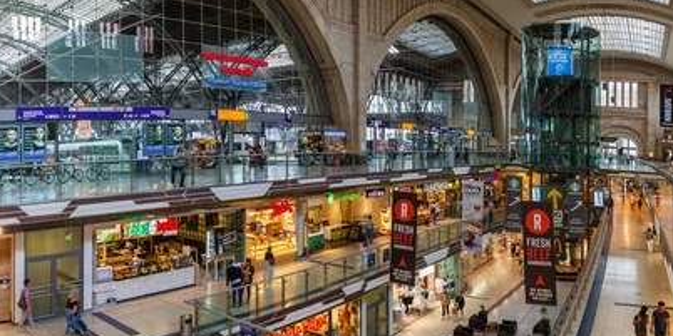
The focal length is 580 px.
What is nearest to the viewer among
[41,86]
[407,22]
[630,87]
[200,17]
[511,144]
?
[41,86]

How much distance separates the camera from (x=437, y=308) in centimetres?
2784

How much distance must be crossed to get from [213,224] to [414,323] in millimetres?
10291

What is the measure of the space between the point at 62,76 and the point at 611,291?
23.1 meters

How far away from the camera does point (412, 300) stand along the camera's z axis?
26816 millimetres

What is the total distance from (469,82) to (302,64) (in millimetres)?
26087

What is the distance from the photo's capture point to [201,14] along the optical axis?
26266 millimetres

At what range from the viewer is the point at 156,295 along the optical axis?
1881 centimetres

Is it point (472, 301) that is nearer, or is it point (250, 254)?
point (250, 254)

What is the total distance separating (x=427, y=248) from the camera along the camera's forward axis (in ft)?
82.9

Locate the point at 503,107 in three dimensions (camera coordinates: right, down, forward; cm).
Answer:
(1655, -603, 5748)

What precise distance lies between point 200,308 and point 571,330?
9815mm

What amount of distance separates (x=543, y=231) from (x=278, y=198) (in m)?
10.5

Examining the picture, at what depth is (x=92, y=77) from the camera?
22.4 meters

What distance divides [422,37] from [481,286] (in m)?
22.8

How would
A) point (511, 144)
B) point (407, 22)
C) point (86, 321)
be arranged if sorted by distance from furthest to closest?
1. point (511, 144)
2. point (407, 22)
3. point (86, 321)

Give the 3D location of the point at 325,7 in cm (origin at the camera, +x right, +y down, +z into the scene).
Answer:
(-60, -871, 3085)

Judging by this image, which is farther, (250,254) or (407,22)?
(407,22)

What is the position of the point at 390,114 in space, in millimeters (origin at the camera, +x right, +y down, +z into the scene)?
(3835, -3807, 40745)

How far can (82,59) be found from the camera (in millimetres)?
22155

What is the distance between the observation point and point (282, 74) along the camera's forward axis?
31230 mm

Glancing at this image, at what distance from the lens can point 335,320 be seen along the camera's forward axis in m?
21.1

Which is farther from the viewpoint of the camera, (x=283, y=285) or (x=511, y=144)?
(x=511, y=144)
